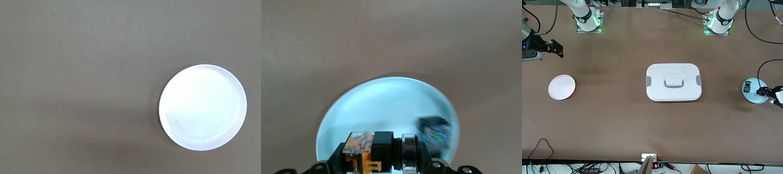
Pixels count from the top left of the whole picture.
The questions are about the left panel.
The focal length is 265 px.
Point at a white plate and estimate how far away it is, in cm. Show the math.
Location: (202, 107)
Endpoints: (171, 139), (234, 76)
Size in pixels = sqrt((234 - 171)**2 + (139 - 76)**2) = 89 px
Actual size ~ 18.7 cm
Distance = focal length * actual size / size in pixels = 265 * 18.7 / 89 = 55.7 cm
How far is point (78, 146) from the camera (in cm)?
58.9
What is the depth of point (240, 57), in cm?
55.5
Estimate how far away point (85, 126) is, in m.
0.582
